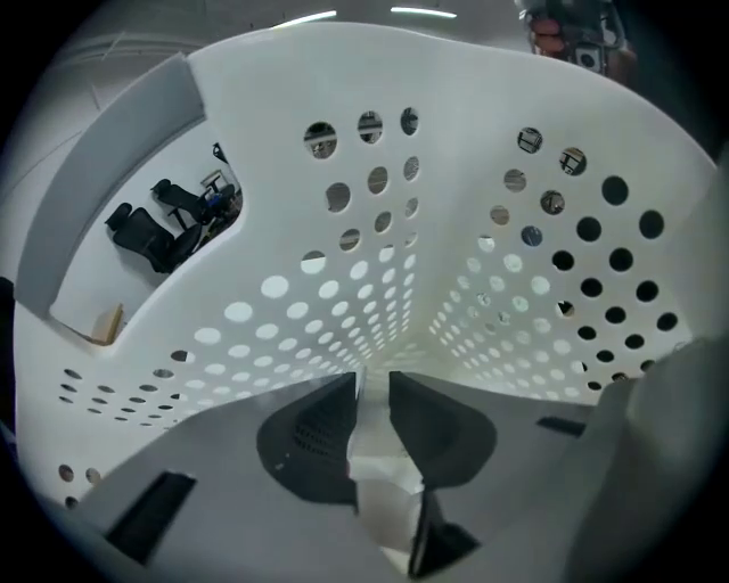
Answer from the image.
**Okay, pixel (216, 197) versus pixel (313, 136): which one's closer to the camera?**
pixel (313, 136)

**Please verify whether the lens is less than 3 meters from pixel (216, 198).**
yes

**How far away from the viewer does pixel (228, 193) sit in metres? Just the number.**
1.67

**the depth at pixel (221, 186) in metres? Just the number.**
1.84

